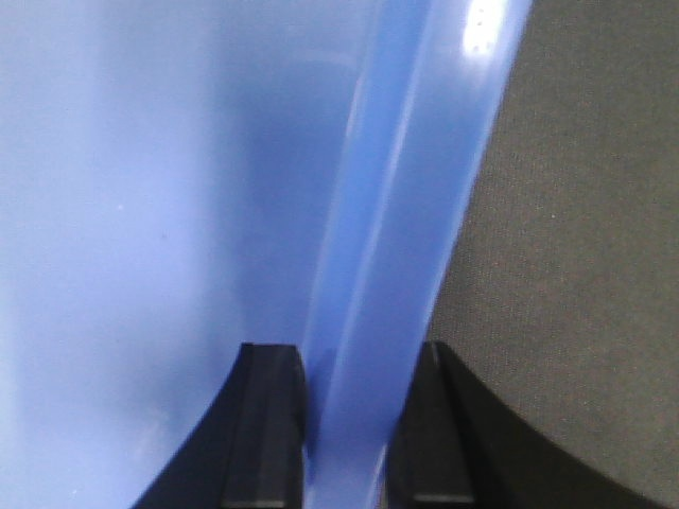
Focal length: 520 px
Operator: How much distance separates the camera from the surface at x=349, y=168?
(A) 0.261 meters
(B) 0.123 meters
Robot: (B)
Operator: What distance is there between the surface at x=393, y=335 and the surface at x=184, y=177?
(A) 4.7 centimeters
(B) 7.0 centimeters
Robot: (B)
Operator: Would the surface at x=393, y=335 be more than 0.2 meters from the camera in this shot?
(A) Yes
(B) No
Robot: (B)
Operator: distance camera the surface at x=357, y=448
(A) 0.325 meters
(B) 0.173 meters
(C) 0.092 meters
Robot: (C)
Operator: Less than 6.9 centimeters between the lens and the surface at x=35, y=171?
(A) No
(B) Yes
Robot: (A)
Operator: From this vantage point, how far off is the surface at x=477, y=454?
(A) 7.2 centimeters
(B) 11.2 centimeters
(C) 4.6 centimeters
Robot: (A)
